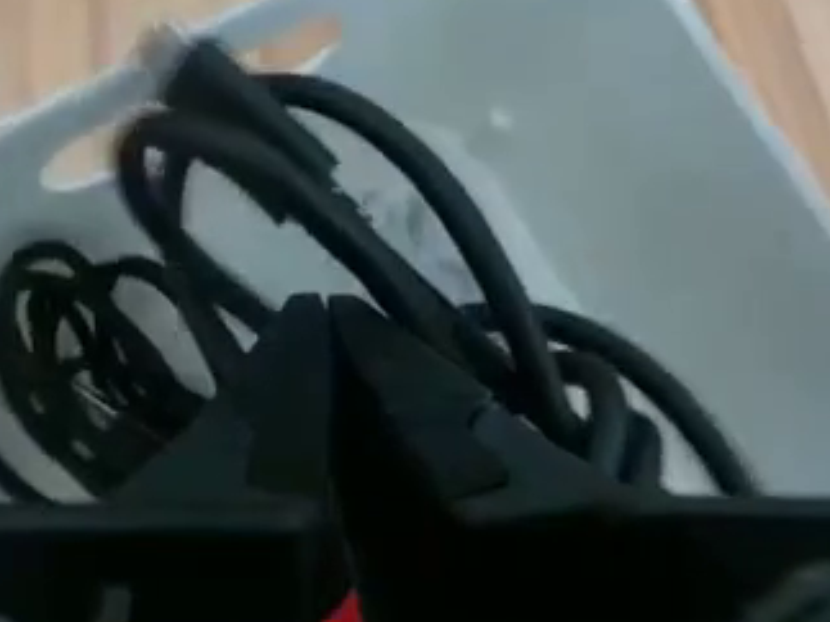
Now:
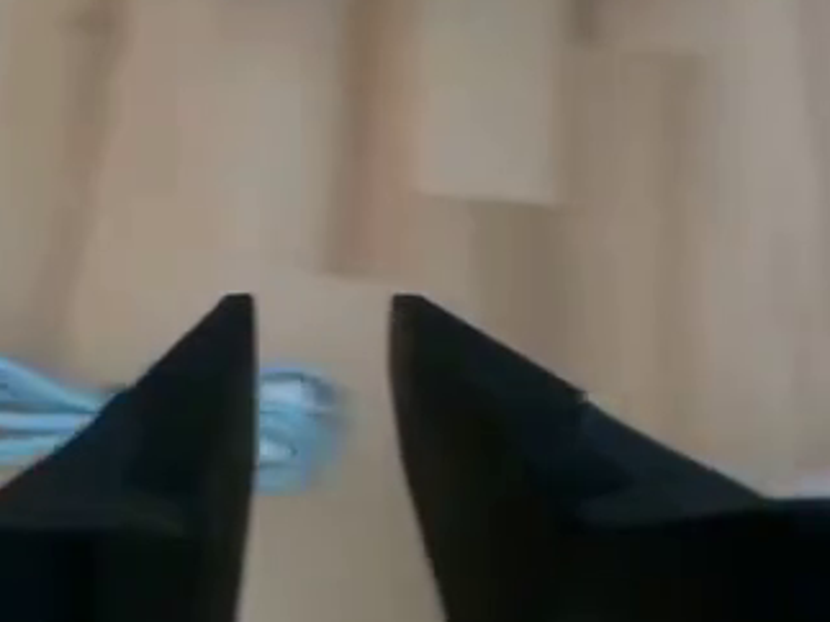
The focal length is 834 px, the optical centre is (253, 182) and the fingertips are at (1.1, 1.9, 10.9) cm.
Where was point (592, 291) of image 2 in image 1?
[6, 107]
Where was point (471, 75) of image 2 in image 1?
out of view
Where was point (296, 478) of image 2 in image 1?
out of view
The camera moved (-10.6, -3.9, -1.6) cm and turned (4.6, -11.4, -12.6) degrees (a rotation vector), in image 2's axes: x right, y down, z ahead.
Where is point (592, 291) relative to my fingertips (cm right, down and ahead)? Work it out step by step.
In image 1: (6, 107)
Lens distortion: small
With the camera's turn undone = (6, 107) rotated by (-4.6, 11.4, 12.6) degrees = (192, 143)
Disparity in x = 192 - 592 = -400 px
Pixels from centre = 192 - 253 = -61 px
Depth = (focal length * move right - pixels from centre * move ahead) / disparity = (834 * (-10.6) - (-61) * (-1.6)) / (-400) = (-8840.4 - 97.6) / (-400) = -8938 / (-400) = 22.3 cm
Right of the camera = (x - centre x) * depth / focal length = (592 - 253) * 22.3 / 834 = 9.1 cm
Down from the camera = (y - centre y) * depth / focal length = (291 - 182) * 22.3 / 834 = 2.9 cm
Offset = (right, down, depth) - fingertips = (9.1, 2.9, 22.3) - (1.1, 1.9, 10.9) = (8.0, 1.0, 11.4) cm
Would the fingertips close on that exact spot? no
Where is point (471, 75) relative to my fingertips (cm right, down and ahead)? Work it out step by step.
In image 1: out of view, so can't triangulate
Estimated depth ≈ 24.7 cm
Right of the camera = (x - centre x) * depth / focal length = (471 - 253) * 24.7 / 834 = 6.5 cm
Down from the camera = (y - centre y) * depth / focal length = (75 - 182) * 24.7 / 834 = -3.2 cm
Offset = (right, down, depth) - fingertips = (6.5, -3.2, 24.7) - (1.1, 1.9, 10.9) = (5.4, -5.1, 13.8) cm
Would the fingertips close on that exact spot? no
